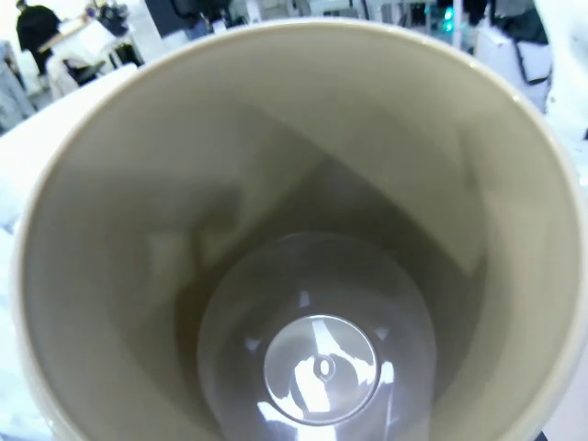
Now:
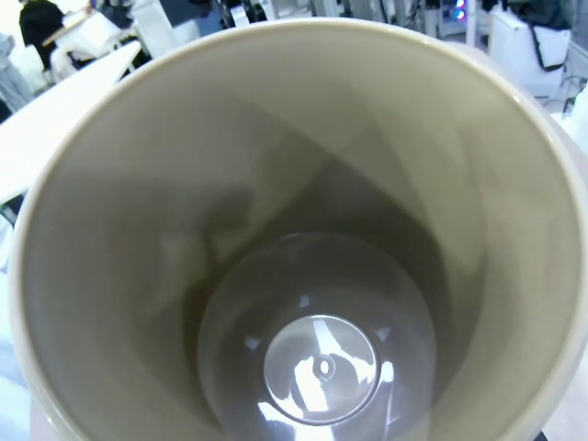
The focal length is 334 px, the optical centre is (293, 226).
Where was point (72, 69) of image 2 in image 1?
[67, 77]
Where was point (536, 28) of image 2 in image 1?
[520, 44]
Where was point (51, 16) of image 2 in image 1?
[48, 23]
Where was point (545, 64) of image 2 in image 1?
[529, 78]
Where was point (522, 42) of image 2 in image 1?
[506, 58]
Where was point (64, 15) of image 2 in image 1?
[61, 21]
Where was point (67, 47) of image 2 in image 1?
[63, 55]
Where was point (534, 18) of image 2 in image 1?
[519, 34]
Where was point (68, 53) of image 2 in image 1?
[64, 61]
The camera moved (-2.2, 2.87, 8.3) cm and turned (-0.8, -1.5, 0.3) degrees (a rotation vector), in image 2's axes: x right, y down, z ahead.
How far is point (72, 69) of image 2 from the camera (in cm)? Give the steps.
Match in image 1: (67, 77)
Lens distortion: too large to triangulate
Estimated depth ≈ 254.0 cm
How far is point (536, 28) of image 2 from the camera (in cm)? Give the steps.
Match in image 1: (520, 44)
Lens distortion: too large to triangulate
Estimated depth ≈ 121.4 cm
